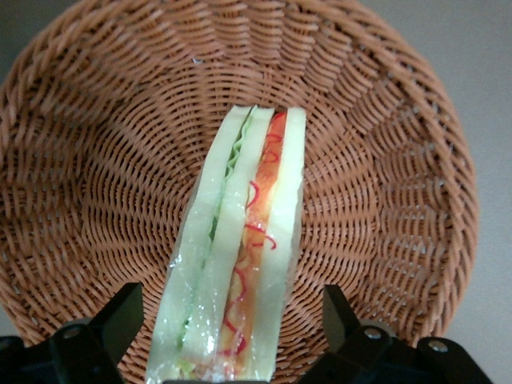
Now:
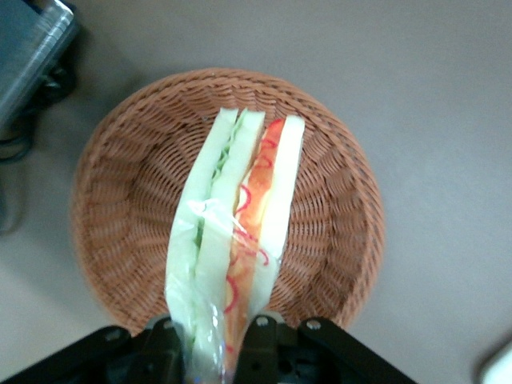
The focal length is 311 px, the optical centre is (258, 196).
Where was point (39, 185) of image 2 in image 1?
out of view
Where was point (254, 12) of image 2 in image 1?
out of view
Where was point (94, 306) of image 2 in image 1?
hidden
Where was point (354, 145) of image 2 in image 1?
[444, 101]
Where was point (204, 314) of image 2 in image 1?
moved
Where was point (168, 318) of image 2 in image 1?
on the gripper
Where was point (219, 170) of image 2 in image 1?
moved
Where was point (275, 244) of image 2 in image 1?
moved
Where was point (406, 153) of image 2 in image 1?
[488, 127]
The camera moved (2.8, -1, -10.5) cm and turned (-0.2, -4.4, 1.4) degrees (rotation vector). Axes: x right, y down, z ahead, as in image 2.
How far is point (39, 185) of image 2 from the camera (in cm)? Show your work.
Same point in image 1: out of view, so can't triangulate
Depth ≈ 35.6 cm
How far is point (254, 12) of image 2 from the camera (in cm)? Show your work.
Same point in image 1: out of view, so can't triangulate
Depth ≈ 29.7 cm
